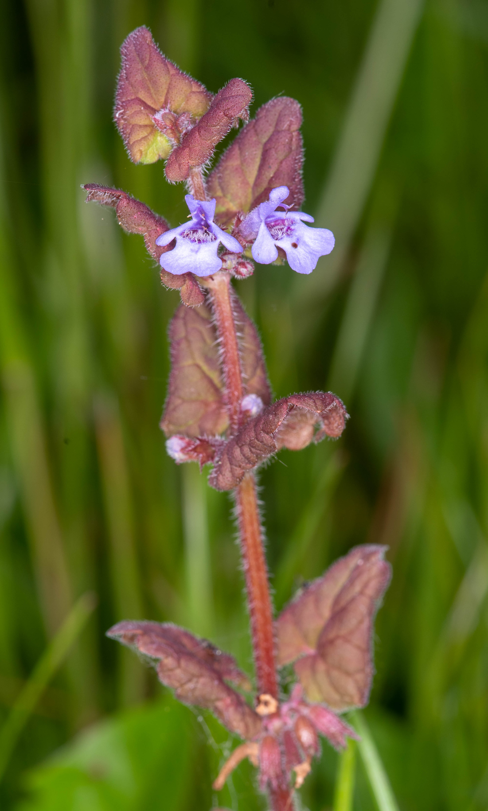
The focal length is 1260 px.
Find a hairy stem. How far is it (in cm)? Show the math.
Location: (256, 585)
Opposite edges: (245, 476), (269, 693)
Size in pixels = sqrt((269 - 245)^2 + (693 - 476)^2) = 218 px
Actual size: about 3.1 cm
Distance = focal length * actual size / size in pixels = 1260 * 3.1 / 218 = 17.9 cm
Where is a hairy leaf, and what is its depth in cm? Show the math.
Location: (336, 629)
Opposite edges: (315, 700), (359, 546)
Size in pixels = sqrt((359 - 315)^2 + (700 - 546)^2) = 160 px
Actual size: about 2.3 cm
Distance = focal length * actual size / size in pixels = 1260 * 2.3 / 160 = 18.1 cm
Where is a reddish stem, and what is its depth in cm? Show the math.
Location: (228, 341)
Opposite edges: (218, 273), (236, 427)
Size in pixels = sqrt((236 - 218)^2 + (427 - 273)^2) = 155 px
Actual size: about 2.1 cm
Distance = focal length * actual size / size in pixels = 1260 * 2.1 / 155 = 17.1 cm
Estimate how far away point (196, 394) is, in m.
0.182
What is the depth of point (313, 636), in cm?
18.9
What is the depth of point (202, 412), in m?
0.183
